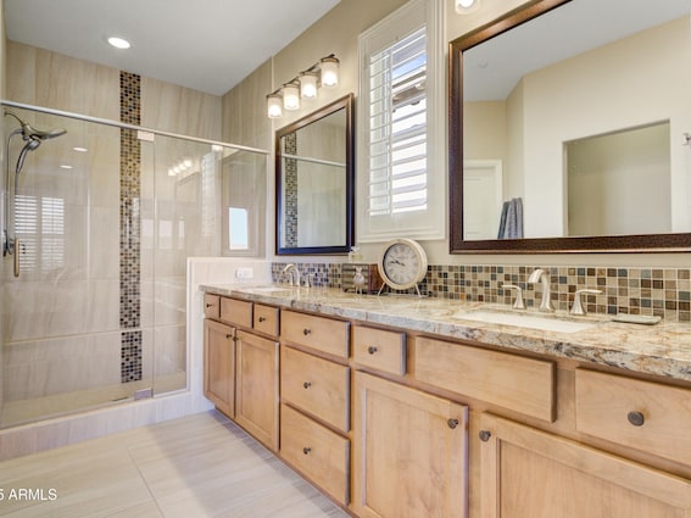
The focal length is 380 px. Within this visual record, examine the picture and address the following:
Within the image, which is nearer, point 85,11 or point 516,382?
point 516,382

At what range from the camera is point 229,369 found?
7.67 feet

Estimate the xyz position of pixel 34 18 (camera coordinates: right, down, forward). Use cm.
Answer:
(-206, -160, 264)

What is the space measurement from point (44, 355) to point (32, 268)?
0.62 meters

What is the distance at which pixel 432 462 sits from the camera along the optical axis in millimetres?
1140

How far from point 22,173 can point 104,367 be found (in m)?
1.44

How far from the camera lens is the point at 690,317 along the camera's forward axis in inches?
42.5

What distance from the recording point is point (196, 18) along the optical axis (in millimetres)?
2591

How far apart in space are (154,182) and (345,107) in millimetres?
1580

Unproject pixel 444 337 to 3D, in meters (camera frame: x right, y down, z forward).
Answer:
(0.29, 0.23, 1.12)

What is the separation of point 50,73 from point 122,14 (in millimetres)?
985

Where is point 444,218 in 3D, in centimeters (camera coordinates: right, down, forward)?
(47, -19, 179)

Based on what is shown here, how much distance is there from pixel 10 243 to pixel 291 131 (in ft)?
6.26

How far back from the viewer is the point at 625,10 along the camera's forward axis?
48.0 inches

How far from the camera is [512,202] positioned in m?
1.53

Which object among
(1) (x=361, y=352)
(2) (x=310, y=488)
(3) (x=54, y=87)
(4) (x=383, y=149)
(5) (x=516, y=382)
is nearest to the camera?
(5) (x=516, y=382)

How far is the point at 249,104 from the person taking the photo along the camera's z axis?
134 inches

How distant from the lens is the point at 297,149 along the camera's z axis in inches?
111

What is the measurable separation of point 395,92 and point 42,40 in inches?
107

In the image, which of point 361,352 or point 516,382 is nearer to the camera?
point 516,382

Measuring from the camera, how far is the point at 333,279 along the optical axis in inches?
96.9

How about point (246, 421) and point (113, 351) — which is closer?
point (246, 421)

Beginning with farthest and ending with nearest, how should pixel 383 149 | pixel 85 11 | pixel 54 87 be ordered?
pixel 54 87 → pixel 85 11 → pixel 383 149
